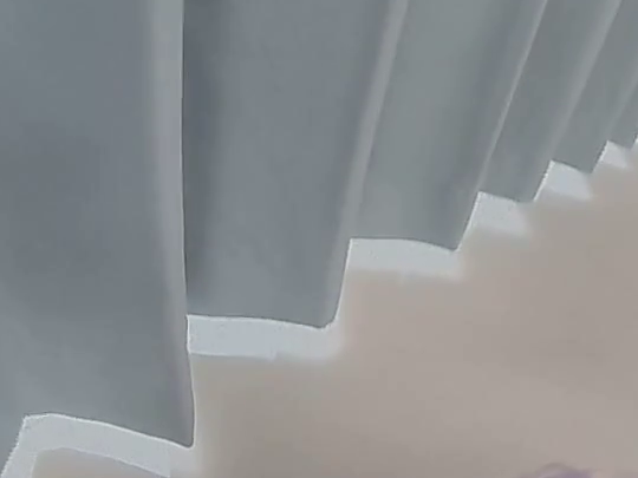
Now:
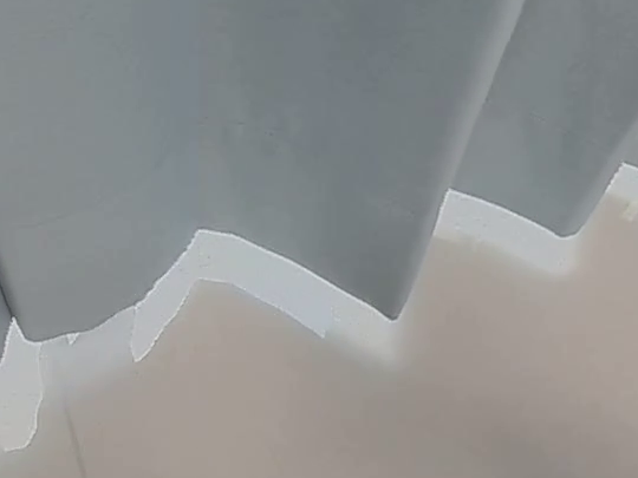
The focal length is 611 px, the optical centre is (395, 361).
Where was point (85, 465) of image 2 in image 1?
out of view
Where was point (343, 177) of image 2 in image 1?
[111, 358]
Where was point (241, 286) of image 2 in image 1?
[71, 447]
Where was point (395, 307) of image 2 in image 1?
[187, 436]
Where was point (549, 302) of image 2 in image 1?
[324, 382]
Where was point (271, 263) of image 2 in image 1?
[89, 423]
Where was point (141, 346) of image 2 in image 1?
out of view
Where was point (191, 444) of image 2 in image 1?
out of view
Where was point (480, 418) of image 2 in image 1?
out of view
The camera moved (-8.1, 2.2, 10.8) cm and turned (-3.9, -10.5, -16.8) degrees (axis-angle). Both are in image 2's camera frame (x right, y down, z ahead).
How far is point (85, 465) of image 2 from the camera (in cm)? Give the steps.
Match in image 1: out of view, so can't triangulate
Depth by eye ≈ 30.9 cm
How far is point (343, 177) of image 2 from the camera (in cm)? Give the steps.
Match in image 1: (111, 358)
Lens distortion: too large to triangulate
Depth by eye ≈ 31.8 cm
